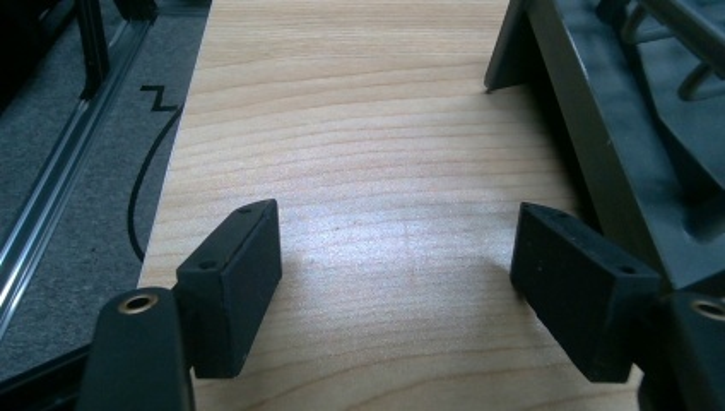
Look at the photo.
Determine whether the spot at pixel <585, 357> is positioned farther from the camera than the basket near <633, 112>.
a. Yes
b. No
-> b
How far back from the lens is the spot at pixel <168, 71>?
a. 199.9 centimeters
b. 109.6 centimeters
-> b
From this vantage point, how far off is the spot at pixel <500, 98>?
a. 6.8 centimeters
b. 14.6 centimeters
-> b
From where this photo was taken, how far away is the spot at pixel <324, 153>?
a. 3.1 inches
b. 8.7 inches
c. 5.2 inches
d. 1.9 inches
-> c
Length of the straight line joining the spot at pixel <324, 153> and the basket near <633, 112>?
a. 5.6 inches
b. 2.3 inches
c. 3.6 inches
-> c
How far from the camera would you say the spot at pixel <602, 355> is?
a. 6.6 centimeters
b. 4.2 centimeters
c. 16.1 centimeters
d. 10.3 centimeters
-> a
